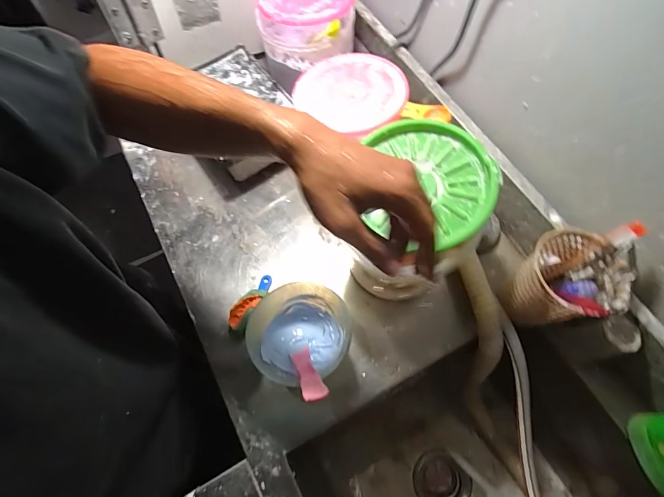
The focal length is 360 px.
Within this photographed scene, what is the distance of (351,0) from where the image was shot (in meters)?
0.58

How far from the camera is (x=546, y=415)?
0.78 m

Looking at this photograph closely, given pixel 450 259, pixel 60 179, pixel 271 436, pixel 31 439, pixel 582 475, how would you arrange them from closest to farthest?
pixel 31 439 → pixel 60 179 → pixel 450 259 → pixel 271 436 → pixel 582 475

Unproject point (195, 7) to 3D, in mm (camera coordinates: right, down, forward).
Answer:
(-229, -404, 608)

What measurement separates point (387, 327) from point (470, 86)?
1.270 feet

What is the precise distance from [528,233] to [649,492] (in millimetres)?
505

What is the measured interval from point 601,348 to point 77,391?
22.37 inches

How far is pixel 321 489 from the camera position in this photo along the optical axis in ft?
2.27

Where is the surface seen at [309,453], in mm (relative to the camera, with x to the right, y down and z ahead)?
(-45, 411, 727)

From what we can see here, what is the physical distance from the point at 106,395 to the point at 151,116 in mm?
244

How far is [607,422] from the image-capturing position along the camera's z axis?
705mm

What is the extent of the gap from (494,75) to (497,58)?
2.4 centimetres

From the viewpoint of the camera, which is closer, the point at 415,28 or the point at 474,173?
the point at 474,173

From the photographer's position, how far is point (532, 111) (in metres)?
0.47

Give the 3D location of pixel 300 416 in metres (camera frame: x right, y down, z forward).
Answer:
(-0.043, 0.224, 0.483)

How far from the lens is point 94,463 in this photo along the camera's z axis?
0.28 m

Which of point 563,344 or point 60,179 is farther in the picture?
point 563,344

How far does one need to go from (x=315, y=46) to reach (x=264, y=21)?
0.15m

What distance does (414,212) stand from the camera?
268 millimetres

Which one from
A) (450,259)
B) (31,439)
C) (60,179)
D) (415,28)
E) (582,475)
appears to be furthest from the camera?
(582,475)

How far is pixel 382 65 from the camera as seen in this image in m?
0.52

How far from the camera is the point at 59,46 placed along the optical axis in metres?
0.29

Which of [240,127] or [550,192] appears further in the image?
[550,192]
